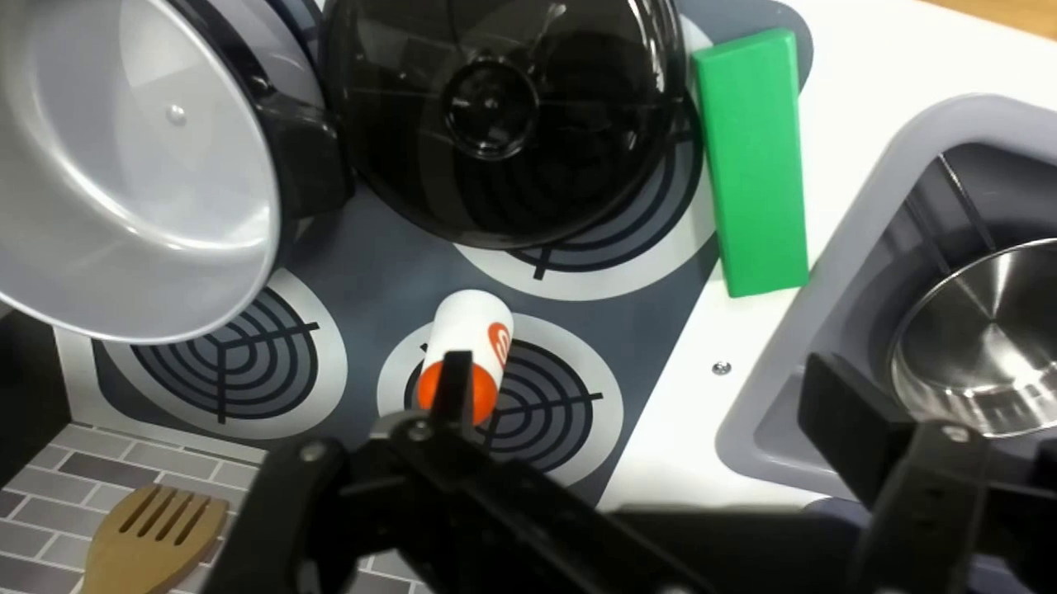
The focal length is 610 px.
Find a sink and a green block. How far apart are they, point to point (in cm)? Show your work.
Sink: at (851, 247), depth ≈ 23.1 cm
Green block: at (755, 173), depth ≈ 20.4 cm
Offset across the image ≈ 5.2 cm
Depth offset = 23.1 - 20.4 = 2.7 cm
Straight-line distance = √(offset across the image² + depth offset²) = √(5.2² + 2.7²) = 5.9 cm
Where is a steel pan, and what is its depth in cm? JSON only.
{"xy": [990, 330], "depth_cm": 31.6}
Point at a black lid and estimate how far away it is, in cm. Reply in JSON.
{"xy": [504, 190], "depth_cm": 22.0}
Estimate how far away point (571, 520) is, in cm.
8.5
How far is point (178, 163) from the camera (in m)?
0.236
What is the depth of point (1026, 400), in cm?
32.6
